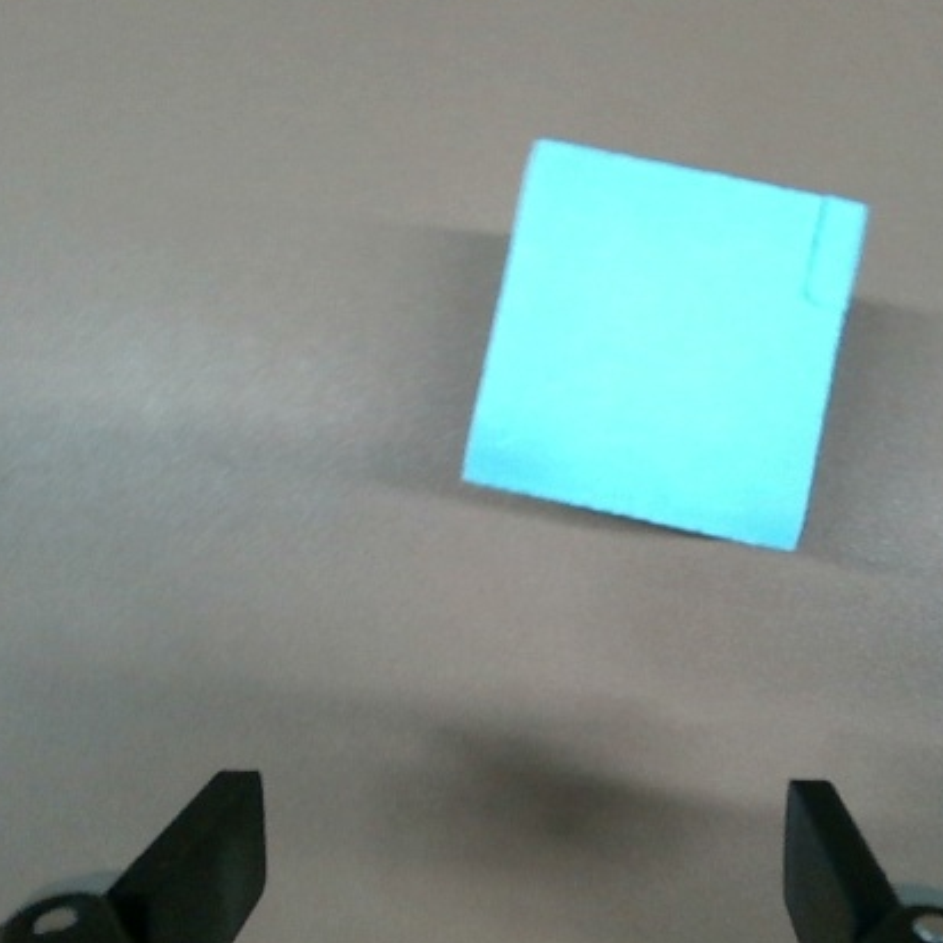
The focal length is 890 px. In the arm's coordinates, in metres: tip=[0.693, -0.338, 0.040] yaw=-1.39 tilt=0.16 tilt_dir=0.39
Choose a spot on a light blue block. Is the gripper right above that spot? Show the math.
Light blue block: at (669, 323)
Going straight down, the gripper lands at: (545, 765)
Offset right in the picture ≈ 0.027 m
Offset up in the picture ≈ 0.089 m
Picture right, in the arm's axes = (cos(yaw), sin(yaw)) = (cos(-1.39), sin(-1.39)) = (0.180, -0.984)
Picture up, in the arm's axes = (-sin(yaw), cos(yaw)) = (0.984, 0.180)
Move = offset right × picture right + offset up × picture up = 0.027 × (0.180, -0.984) + 0.089 × (0.984, 0.180) = (0.092, -0.011) m
New position = tip + move = (0.693, -0.338) + (0.092, -0.011) = (0.785, -0.349) m
Length of the move = √(0.092² + (-0.011)²) = 0.093 m
Lined up (within 0.02 m)? 0.093 ≥ 0.02, so no
